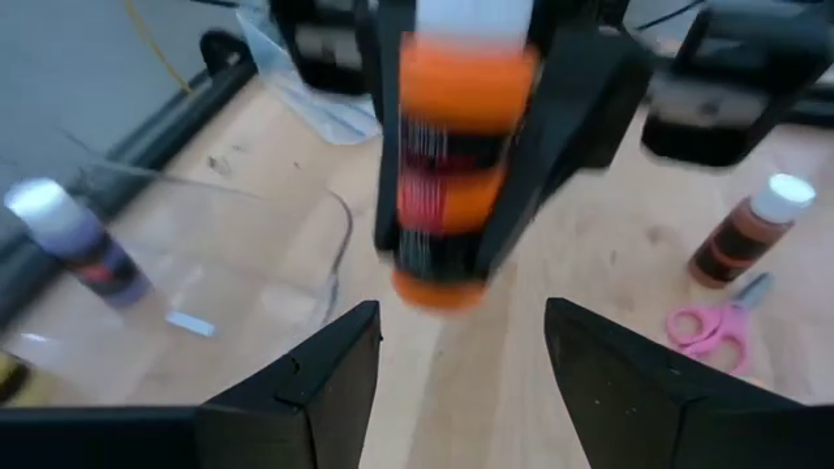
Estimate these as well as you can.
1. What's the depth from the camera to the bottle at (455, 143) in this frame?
About 0.099 m.
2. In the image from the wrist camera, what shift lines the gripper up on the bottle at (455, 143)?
0.002 m left; 0.042 m up.
